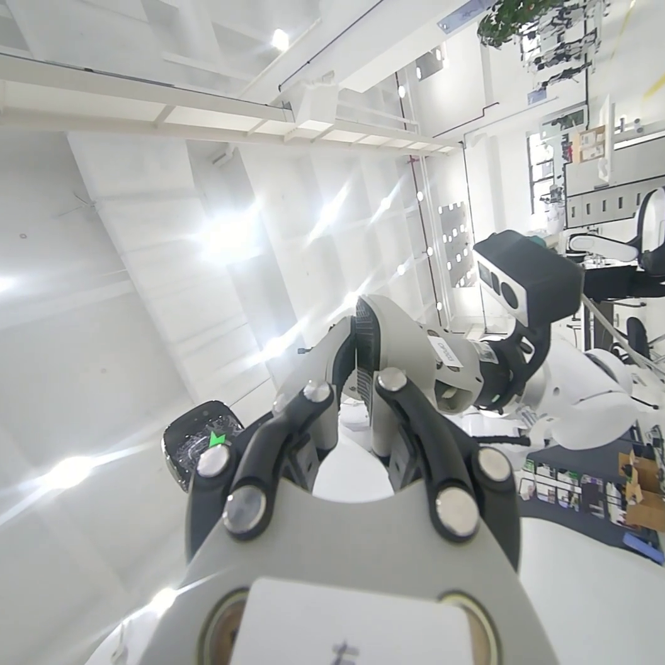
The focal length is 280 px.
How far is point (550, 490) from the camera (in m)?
4.004
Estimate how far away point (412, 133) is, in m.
6.312
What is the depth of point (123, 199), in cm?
415.2
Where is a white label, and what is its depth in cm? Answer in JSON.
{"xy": [290, 622], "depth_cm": 4.4}
